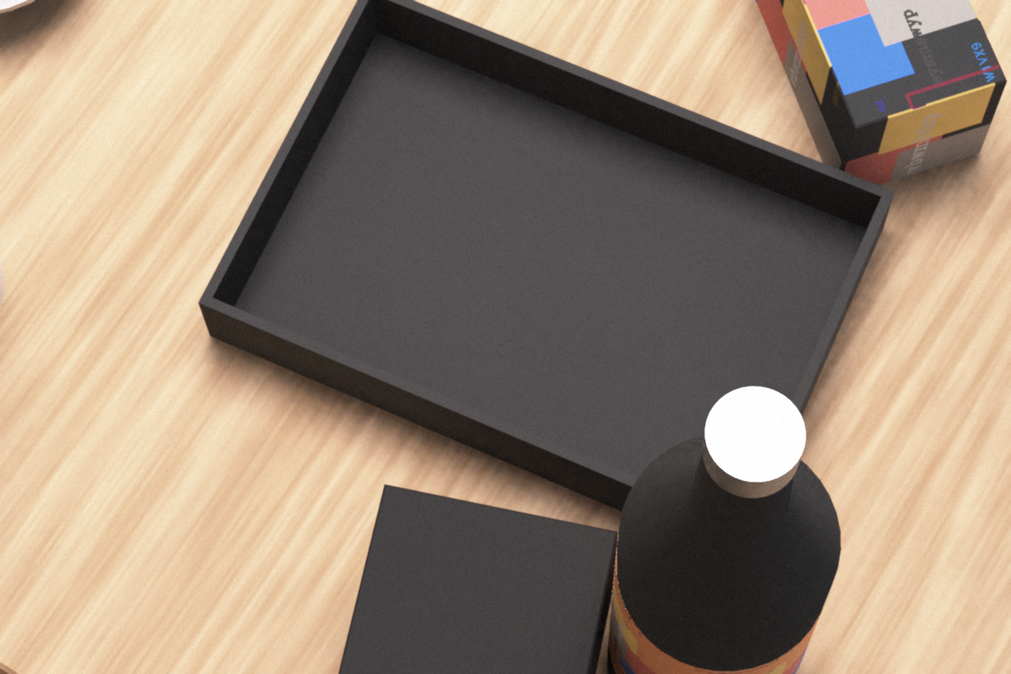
**Question:** How far away does the bottle near (725, 548) sit from the point where this was shot? Use meters.
**Answer:** About 0.829 metres

**Question:** Say the depth of the tray near (535, 252). Use meters.
**Answer:** About 1.115 metres

**Question:** From the bottle near (725, 548), how far is the surface at (110, 267)? Use meters.
**Answer:** About 0.390 metres

**Question:** Camera distance of the surface at (678, 436)? Use meters.
**Answer:** About 1.085 metres

**Question:** What's the distance between the surface at (573, 200) and the tray near (535, 252)? Use meters.
**Answer:** About 0.029 metres

**Question:** Tell me the distance from the viewpoint to the surface at (199, 392). Use meters.
**Answer:** About 1.098 metres

**Question:** Give me the depth of the surface at (573, 200). Use meters.
**Answer:** About 1.123 metres

